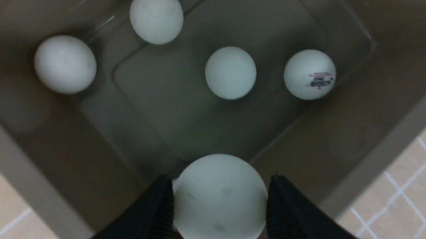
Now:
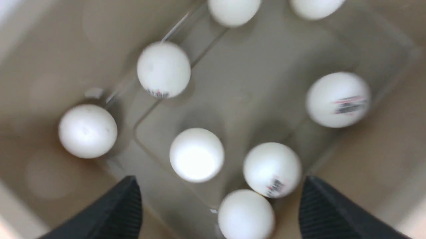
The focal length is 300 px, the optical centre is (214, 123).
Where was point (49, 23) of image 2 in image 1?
out of view
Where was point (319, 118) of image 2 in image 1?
[292, 88]
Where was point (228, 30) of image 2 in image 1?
out of view
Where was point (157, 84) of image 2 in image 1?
[148, 26]
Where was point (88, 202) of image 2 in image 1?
[63, 135]
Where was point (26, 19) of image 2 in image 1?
out of view
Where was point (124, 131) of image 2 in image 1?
[101, 71]
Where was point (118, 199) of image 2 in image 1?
on the gripper
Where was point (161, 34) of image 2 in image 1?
out of view
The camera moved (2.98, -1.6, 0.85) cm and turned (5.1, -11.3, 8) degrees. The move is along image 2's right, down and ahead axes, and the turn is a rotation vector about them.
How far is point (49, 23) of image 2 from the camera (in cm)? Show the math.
Same point in image 1: out of view, so can't triangulate
Depth: about 16.1 cm
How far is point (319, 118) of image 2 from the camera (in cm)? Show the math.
Same point in image 1: (292, 88)
Lens distortion: small
With the camera's turn undone = (292, 88) rotated by (-5.1, 11.3, -8) degrees = (354, 98)
Parallax in x = 354 - 319 = 35 px
Pixels from centre = 354 - 214 = 140 px
Depth = (focal length * move right - pixels from centre * move ahead) / parallax = (300 * 2.98 - 140 * 0.85) / 35 = (894 - 119) / 35 = 775 / 35 = 22.1 cm
